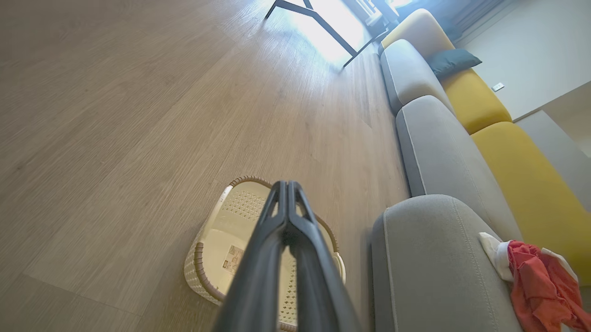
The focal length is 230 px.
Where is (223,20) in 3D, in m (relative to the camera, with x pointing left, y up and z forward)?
(0.306, 0.608, 0.980)

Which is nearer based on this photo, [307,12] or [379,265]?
[379,265]

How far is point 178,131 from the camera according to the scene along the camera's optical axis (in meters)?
0.598

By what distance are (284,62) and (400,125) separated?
3.432 feet

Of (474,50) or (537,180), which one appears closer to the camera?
(537,180)

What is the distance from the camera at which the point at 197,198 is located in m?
0.539

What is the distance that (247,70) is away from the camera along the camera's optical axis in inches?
36.14

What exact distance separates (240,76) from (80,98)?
0.505m

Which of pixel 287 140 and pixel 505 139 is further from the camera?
pixel 505 139

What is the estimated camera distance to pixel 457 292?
1.679 ft

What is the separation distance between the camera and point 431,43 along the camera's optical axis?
2.542m

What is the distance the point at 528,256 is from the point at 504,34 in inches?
130.40

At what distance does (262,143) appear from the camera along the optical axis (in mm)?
771

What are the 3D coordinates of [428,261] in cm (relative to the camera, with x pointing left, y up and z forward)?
(-36.7, -27.9, 60.0)

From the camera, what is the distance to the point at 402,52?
2.275 meters

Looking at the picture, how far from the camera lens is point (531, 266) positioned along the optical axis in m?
0.474

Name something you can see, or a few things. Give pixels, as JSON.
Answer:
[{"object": "clothing", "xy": [540, 286]}]

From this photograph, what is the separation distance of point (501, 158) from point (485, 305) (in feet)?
5.091
